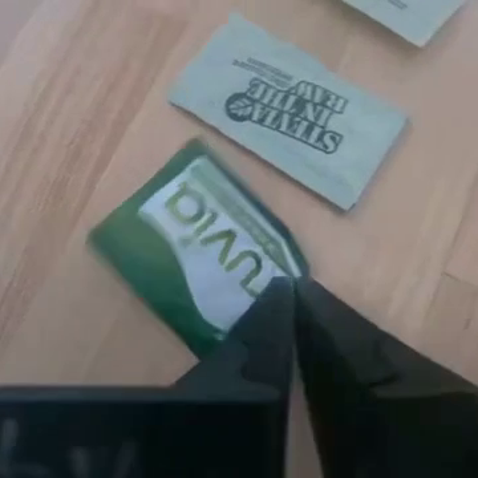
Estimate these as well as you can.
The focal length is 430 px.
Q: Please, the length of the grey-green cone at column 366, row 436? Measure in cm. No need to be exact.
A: Grey-green cone not visible.
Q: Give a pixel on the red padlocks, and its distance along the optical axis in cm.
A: Not in view.
